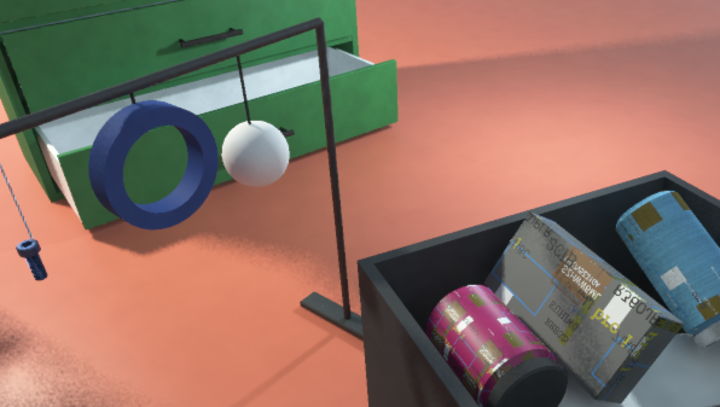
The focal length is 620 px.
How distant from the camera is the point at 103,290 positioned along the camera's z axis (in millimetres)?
956

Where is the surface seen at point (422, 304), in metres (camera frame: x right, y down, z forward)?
(0.068, 0.110, 0.659)

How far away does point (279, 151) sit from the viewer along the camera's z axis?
24.00 inches

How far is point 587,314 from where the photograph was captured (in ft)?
1.761

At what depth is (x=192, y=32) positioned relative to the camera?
1218 millimetres

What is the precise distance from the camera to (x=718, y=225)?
25.98 inches

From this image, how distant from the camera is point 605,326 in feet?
1.703

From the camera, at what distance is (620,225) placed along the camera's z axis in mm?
647

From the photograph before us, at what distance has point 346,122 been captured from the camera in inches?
51.58

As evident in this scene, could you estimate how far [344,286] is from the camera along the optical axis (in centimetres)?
81.4
